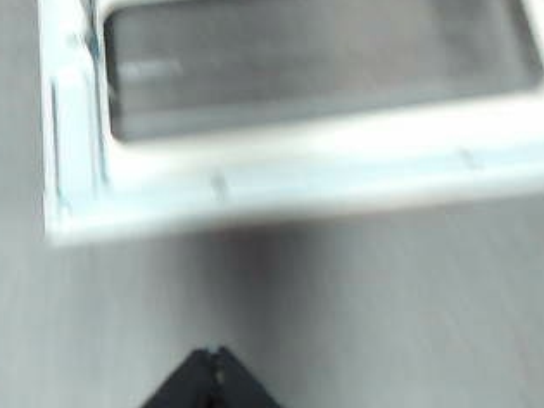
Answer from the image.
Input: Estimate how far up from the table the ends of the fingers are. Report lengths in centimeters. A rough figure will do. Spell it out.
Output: Twenty-eight centimetres.
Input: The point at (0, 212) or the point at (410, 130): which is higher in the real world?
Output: The point at (410, 130).
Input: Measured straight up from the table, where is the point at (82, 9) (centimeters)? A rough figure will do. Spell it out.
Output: Four centimetres.
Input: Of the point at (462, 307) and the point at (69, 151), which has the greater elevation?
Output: The point at (69, 151).
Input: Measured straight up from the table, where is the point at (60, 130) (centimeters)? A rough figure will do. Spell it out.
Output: Five centimetres.
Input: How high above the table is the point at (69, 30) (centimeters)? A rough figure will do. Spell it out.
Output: Five centimetres.
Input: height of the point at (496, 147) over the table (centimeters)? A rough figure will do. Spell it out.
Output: Five centimetres.
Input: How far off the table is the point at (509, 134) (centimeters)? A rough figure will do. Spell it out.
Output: Four centimetres.
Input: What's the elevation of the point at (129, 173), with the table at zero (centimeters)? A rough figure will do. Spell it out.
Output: Five centimetres.
